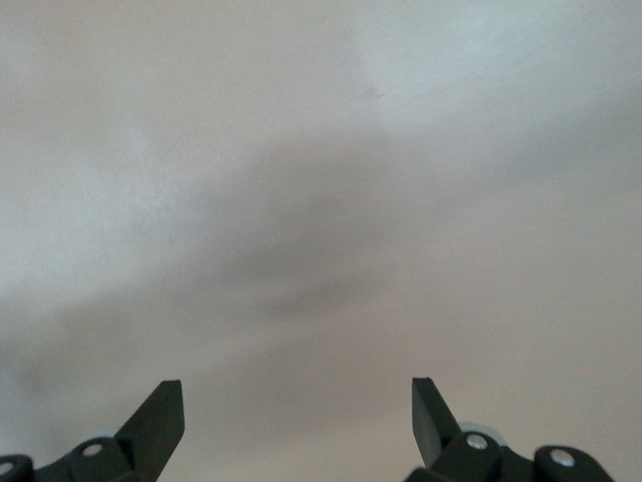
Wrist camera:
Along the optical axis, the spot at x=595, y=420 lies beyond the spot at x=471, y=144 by 6.3 centimetres.
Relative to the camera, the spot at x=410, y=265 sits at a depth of 35.0 centimetres.
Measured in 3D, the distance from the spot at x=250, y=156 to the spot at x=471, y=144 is 18.4 centimetres.
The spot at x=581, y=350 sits 35.3 centimetres from the camera.
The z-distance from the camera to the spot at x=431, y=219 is 33.4 centimetres.
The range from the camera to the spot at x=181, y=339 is 40.6 centimetres.
